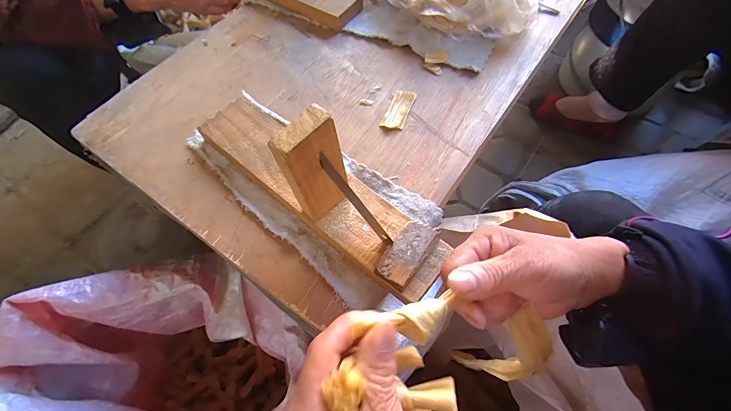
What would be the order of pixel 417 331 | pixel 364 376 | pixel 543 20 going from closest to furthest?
pixel 364 376
pixel 417 331
pixel 543 20

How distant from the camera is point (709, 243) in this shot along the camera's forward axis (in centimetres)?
26.1

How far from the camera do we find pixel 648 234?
0.271 meters

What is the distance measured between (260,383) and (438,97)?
0.508 metres

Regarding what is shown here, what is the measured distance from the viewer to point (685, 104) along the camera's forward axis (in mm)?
978

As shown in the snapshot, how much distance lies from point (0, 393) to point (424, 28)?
613 millimetres

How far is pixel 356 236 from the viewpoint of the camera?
0.294m

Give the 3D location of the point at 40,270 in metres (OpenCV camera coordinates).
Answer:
(-0.736, 0.146, 0.788)

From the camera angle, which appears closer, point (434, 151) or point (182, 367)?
point (434, 151)

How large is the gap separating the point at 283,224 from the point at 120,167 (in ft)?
0.639

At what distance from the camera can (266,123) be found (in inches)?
14.14

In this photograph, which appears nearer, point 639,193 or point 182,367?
point 182,367

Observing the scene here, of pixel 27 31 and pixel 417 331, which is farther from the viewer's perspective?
pixel 27 31

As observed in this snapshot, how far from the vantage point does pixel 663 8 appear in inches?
26.32

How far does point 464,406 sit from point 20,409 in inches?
22.77

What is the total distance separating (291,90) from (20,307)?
363mm

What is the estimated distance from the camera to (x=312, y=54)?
1.444 feet

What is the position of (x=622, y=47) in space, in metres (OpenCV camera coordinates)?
(0.554, -0.341, 0.750)

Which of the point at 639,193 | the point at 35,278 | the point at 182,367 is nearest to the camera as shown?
the point at 182,367

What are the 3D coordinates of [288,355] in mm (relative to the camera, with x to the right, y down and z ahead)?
(-87, 170, 395)

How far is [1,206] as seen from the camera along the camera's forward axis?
88.4 cm

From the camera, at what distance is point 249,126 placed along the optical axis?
357 millimetres

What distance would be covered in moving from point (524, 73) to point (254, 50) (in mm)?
338
